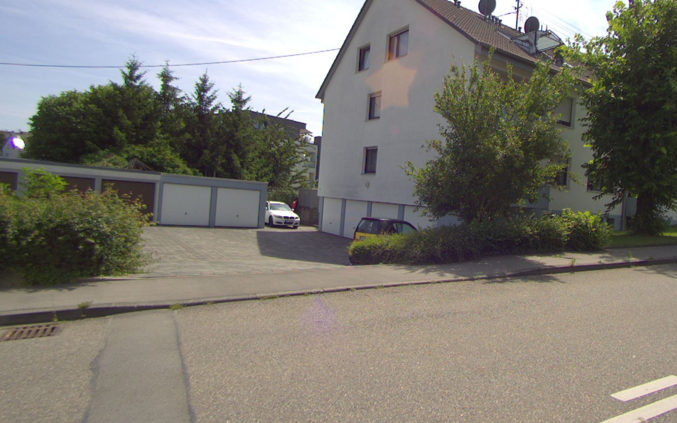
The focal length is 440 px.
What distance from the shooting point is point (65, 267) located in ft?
22.1

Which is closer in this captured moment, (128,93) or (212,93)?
(128,93)

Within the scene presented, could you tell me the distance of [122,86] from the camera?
27.1 metres

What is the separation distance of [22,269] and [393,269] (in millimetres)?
5518

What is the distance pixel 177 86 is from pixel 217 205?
11244 mm

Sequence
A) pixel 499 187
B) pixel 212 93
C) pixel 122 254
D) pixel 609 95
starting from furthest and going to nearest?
pixel 212 93 → pixel 609 95 → pixel 499 187 → pixel 122 254

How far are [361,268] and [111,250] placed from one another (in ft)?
13.7

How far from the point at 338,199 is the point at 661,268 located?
17477 mm

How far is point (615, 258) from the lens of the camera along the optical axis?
9650 millimetres

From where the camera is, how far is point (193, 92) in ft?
101

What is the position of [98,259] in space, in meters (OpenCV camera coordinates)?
(-3.64, 0.70, 7.05)

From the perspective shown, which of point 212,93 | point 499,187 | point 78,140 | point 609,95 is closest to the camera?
point 499,187

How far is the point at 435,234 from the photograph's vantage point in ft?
31.6

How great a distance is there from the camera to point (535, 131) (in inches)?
381

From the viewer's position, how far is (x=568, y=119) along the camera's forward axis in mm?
19472

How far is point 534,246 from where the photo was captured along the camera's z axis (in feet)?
34.7

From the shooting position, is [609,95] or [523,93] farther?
[609,95]

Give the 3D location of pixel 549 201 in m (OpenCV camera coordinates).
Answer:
(9.45, -0.39, 18.95)

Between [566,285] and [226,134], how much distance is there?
28.0 meters

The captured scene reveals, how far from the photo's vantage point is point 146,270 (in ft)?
23.6

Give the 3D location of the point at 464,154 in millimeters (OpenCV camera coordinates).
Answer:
(3184, -1374, 10754)

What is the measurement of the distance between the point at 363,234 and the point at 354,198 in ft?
39.8

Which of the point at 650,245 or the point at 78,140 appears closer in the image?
the point at 650,245
